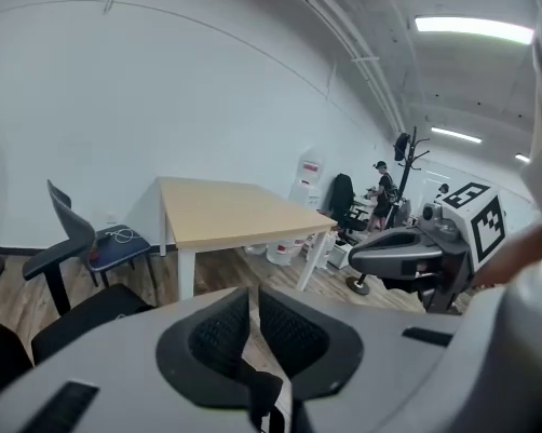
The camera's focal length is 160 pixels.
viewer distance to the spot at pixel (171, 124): 39 inches
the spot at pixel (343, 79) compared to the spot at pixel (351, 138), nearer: the spot at pixel (343, 79)
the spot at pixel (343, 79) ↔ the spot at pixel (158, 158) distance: 116 inches
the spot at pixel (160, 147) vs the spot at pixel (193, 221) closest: the spot at pixel (193, 221)
